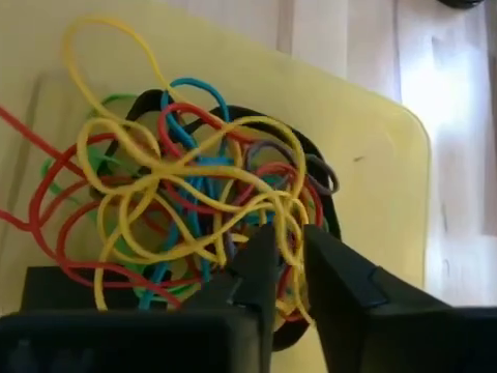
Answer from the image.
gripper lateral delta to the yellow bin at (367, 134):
right: 5.9 centimeters
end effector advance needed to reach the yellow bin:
13.4 centimeters
